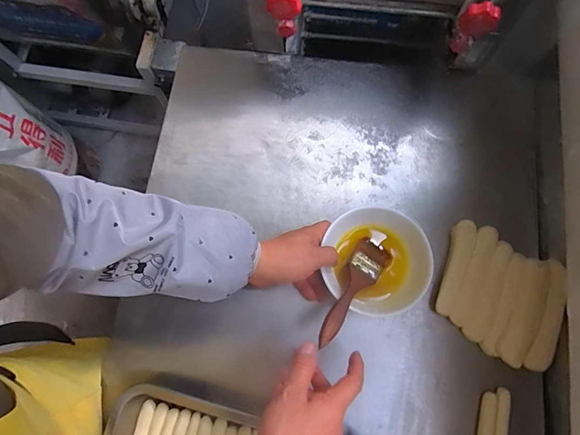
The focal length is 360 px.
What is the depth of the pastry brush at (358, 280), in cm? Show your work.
Edge pixels: (388, 252), (318, 348)
Real span parallel to the image plane ≈ 15.5 cm
Span in the image = sqrt((388 - 318)^2 + (348 - 252)^2) = 119 px
Depth = focal length * real span / span in the image = 360 * 15.5 / 119 = 46.9 cm
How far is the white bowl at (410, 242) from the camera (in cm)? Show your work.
Edge pixels: (320, 269), (433, 268)
Real span parallel to the image plane ≈ 16.0 cm
Span in the image = sqrt((433 - 320)^2 + (269 - 268)^2) = 113 px
Depth = focal length * real span / span in the image = 360 * 16.0 / 113 = 51.0 cm
